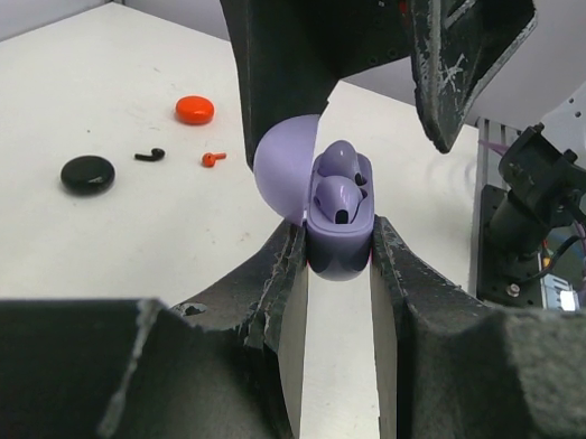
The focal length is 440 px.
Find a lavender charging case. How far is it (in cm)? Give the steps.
Location: (325, 195)
Edges: (278, 123), (368, 254)
Size in the image = √((368 - 278)² + (254 - 123)²) = 159 px
Actual size ≈ 4.9 cm
Depth = focal length · actual size / size in the image = 440 · 4.9 / 159 = 13.6 cm
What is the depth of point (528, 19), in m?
0.151
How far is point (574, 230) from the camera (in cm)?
53.5
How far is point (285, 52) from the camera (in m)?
0.164
